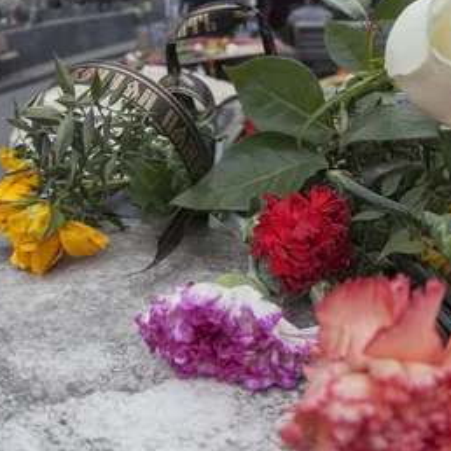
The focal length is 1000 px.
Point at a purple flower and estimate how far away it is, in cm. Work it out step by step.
Location: (226, 336)
Endpoints: (137, 317), (308, 355)
Span in the image = √((308 − 137)² + (355 − 317)²) = 175 px
True span ≈ 7.0 cm
Distance = focal length × true span ÷ span in the image = 1000 × 7.0 ÷ 175 = 40.0 cm
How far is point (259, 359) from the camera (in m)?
0.40
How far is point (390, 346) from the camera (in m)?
0.30
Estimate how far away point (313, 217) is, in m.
0.42
